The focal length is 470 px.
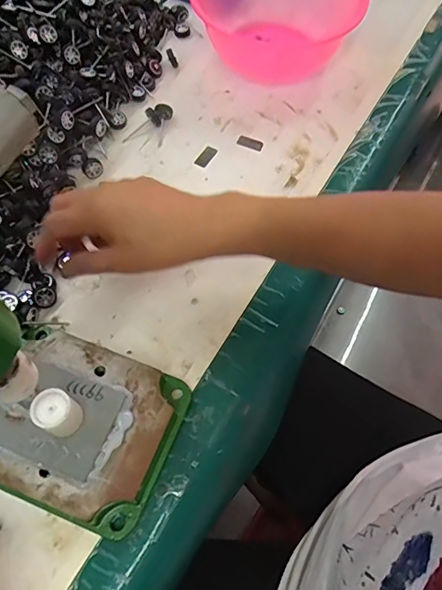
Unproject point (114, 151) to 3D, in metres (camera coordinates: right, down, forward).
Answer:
(-0.115, -0.155, 0.501)

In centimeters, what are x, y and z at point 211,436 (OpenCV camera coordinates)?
(-0.7, 10.9, 36.7)

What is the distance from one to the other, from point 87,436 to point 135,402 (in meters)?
0.039

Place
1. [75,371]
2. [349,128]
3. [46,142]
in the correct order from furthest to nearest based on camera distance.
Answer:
[349,128]
[46,142]
[75,371]

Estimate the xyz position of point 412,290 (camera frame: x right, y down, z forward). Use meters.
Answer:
(0.146, -0.004, 0.351)

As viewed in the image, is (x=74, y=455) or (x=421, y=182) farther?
(x=421, y=182)

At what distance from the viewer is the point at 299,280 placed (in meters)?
0.423

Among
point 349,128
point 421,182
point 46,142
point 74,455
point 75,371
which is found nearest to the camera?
point 74,455

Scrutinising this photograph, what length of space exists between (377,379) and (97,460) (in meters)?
1.030

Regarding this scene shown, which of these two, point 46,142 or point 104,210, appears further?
point 46,142

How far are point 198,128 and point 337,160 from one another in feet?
0.513

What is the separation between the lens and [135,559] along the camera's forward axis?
1.084ft

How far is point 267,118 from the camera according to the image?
1.709 ft

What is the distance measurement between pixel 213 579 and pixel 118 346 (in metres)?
0.352

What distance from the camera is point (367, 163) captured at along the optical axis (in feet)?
1.606

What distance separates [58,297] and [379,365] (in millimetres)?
986

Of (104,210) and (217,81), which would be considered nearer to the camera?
(104,210)

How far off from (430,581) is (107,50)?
547mm

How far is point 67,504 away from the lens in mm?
317

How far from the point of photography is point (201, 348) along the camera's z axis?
0.398 m

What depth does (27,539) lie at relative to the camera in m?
0.336

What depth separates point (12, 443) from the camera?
0.326 metres

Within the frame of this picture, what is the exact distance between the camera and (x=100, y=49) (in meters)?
0.505
